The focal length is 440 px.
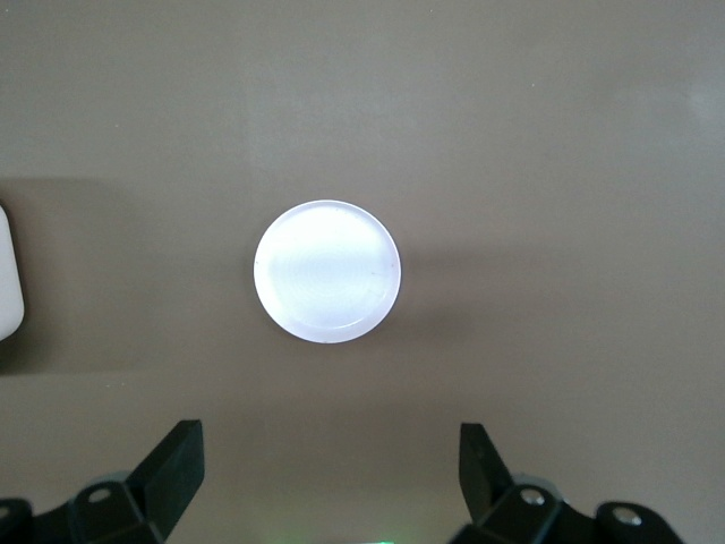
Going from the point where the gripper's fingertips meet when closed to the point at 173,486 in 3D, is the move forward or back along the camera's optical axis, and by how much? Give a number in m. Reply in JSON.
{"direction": "back", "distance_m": 0.036}

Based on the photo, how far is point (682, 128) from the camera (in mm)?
543

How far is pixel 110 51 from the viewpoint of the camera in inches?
20.04

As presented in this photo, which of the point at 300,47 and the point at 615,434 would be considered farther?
the point at 615,434

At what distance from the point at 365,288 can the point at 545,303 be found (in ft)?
0.799

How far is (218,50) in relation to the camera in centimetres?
51.2

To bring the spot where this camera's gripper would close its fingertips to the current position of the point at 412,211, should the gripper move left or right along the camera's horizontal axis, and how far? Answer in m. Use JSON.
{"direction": "right", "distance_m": 0.071}

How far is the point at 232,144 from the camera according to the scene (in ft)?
1.756

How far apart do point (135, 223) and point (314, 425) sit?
1.179 feet

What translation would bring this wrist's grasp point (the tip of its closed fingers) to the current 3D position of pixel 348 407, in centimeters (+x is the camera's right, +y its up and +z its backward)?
(-1.3, -12.6, -44.8)

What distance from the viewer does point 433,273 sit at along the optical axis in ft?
1.888

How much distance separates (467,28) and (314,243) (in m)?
0.315

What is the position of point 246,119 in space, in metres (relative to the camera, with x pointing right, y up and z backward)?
(-0.145, 0.187, -0.530)

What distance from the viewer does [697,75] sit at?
1.740ft

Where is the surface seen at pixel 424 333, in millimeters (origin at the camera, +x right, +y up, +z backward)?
(79, -80, -592)

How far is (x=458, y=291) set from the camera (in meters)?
0.582

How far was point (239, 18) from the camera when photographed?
505 mm

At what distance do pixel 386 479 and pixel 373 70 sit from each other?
555 millimetres

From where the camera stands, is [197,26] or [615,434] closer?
[197,26]

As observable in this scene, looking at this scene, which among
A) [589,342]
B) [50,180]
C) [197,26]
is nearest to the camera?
[197,26]

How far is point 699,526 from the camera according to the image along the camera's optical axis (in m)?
0.666

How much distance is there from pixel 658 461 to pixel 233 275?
2.194 feet

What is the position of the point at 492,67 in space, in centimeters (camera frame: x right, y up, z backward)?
(15.2, 24.8, -52.3)

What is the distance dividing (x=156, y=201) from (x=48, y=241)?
15.2cm

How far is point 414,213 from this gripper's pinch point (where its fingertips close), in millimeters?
424

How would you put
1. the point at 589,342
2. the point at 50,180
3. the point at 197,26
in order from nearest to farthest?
the point at 197,26
the point at 50,180
the point at 589,342
